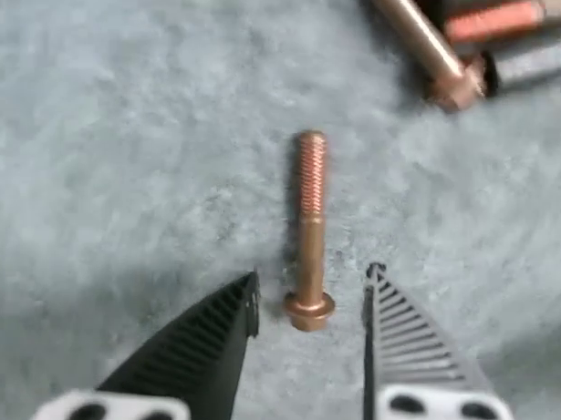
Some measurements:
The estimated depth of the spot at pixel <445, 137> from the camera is 6 in.
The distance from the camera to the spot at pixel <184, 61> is 5 in.
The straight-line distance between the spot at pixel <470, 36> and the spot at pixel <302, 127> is 2 in.
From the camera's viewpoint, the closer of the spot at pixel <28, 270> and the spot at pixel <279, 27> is the spot at pixel <279, 27>.
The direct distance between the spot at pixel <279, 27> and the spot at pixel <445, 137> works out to 3 in.
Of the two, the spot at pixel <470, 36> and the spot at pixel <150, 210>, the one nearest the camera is the spot at pixel <470, 36>.
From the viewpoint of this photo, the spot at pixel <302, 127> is 5 in away.
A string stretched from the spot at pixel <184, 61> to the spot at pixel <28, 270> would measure 4 in.
